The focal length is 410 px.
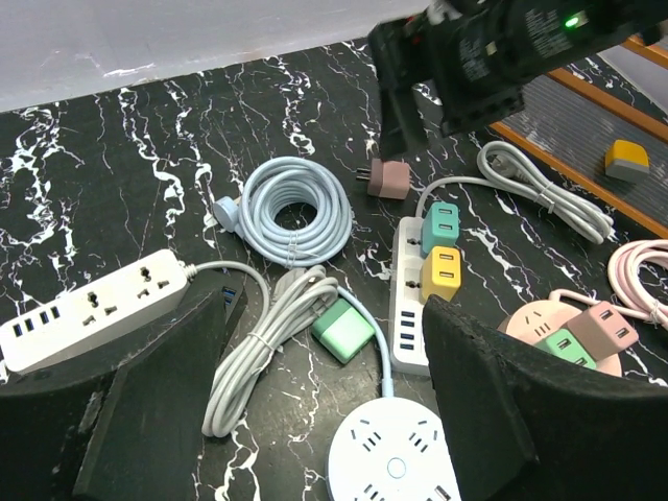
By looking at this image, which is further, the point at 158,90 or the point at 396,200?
the point at 158,90

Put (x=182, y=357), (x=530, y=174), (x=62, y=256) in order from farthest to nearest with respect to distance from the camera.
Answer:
(x=530, y=174)
(x=62, y=256)
(x=182, y=357)

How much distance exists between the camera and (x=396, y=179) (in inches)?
18.39

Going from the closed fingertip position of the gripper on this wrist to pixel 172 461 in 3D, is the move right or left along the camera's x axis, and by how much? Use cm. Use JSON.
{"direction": "left", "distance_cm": 3.7}

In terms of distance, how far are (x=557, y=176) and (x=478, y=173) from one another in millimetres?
103

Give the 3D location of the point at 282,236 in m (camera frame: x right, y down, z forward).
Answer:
(-0.043, -0.017, 0.404)

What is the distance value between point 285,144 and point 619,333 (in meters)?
0.402

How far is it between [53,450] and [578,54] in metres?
0.304

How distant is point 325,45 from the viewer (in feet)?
2.063

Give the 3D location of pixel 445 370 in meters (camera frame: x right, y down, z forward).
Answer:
(0.035, 0.034, 0.120)

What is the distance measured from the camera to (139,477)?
0.277 feet

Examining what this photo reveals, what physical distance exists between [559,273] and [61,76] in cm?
66.2

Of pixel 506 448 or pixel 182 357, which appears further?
pixel 182 357

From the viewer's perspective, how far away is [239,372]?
331 millimetres

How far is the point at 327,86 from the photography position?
580 millimetres

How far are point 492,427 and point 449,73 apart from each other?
0.288m

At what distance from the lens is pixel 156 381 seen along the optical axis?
3.64 inches

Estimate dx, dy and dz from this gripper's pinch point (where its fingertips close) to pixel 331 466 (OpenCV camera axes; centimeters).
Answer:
(0.6, 14.5, 16.4)

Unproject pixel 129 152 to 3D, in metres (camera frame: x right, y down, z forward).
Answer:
(-0.238, -0.121, 0.493)

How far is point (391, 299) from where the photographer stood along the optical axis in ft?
1.337

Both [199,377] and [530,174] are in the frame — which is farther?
[530,174]

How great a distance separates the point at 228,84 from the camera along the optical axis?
0.568 m

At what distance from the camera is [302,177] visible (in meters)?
0.426

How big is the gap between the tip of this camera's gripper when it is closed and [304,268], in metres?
0.249

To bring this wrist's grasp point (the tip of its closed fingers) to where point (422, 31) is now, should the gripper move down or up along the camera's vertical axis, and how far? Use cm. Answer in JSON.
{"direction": "up", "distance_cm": 18.5}

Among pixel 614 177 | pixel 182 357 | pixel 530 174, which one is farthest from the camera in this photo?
pixel 614 177

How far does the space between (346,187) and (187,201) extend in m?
0.184
